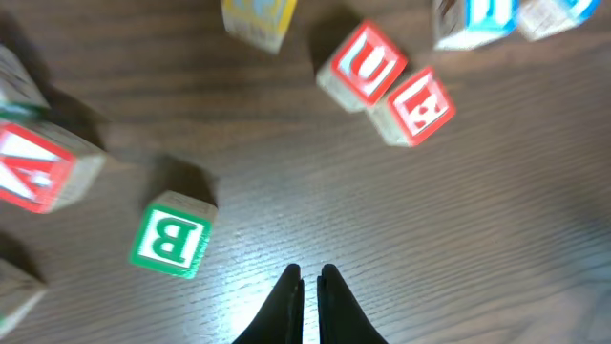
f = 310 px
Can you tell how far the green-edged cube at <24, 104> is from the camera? Looks like 5.3 inches.
